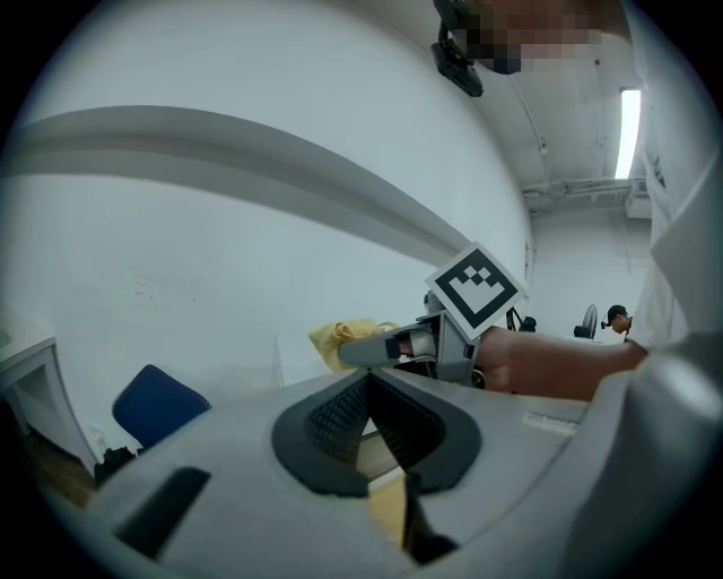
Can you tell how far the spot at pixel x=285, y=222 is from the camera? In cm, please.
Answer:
approximately 50.5cm
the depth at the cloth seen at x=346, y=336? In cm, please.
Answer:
approximately 18.8cm
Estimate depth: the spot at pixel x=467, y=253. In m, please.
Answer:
approximately 0.136m
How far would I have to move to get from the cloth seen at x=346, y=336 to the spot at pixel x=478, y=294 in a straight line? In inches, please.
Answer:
approximately 5.5in
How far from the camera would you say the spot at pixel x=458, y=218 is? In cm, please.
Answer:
approximately 71.4cm
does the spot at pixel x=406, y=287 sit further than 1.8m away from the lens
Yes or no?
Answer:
no
